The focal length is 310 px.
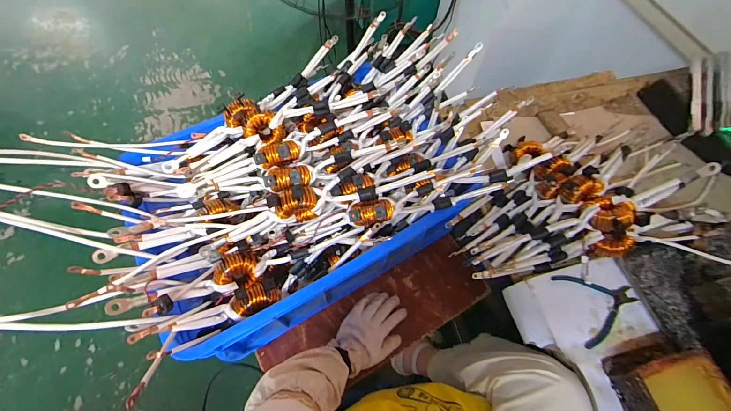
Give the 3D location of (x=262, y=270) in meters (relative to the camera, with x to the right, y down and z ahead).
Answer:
(-0.186, 0.117, 0.560)

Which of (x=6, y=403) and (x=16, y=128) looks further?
(x=16, y=128)

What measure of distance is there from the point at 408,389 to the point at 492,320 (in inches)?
26.84

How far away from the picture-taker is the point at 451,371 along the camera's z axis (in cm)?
63.8

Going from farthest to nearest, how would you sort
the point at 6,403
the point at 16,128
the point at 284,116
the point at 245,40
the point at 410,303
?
1. the point at 245,40
2. the point at 16,128
3. the point at 6,403
4. the point at 410,303
5. the point at 284,116

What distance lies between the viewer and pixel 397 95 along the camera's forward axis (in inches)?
26.63

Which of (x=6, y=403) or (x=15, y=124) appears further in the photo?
(x=15, y=124)

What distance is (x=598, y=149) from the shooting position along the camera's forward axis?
76.7cm

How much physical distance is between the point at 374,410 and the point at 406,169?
1.370ft

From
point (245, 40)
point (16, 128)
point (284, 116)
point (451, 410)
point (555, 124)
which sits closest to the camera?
point (451, 410)

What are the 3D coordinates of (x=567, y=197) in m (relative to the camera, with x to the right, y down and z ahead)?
(0.416, -0.016, 0.644)

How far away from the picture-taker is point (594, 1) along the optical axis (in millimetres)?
1256

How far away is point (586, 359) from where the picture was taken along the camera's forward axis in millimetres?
544

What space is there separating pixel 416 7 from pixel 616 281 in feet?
6.12

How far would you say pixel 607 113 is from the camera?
87.9cm

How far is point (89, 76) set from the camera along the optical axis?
2.09 m

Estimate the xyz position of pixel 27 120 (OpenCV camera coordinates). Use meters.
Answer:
(-2.011, -0.507, 1.859)

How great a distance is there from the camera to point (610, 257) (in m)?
0.62

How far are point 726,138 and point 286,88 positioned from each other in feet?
3.47

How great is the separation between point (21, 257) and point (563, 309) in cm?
211.2

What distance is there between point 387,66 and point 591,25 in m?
1.13

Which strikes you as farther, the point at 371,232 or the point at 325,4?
the point at 325,4

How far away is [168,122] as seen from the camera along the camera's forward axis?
1.86 m
